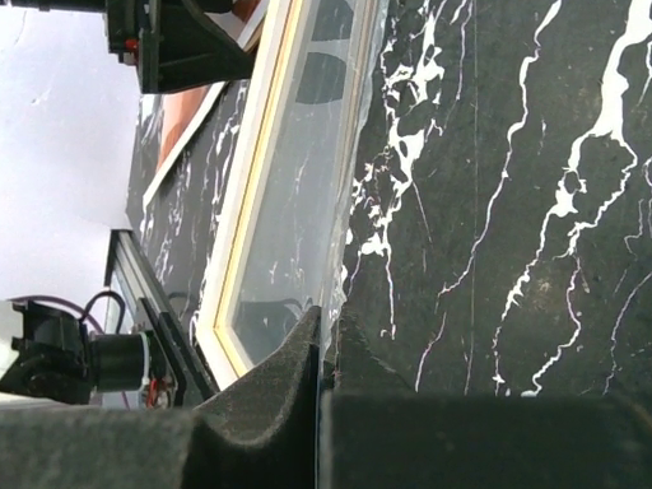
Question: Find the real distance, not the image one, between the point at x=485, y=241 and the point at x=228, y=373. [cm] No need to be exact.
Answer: 25

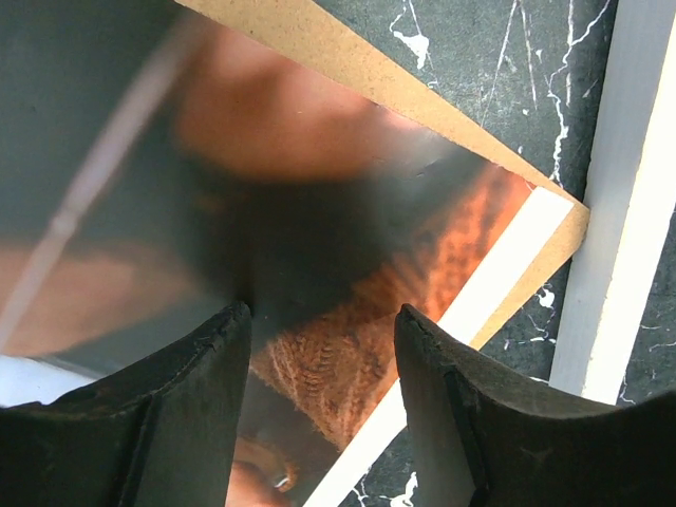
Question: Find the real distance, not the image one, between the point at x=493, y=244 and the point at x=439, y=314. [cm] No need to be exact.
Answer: 3

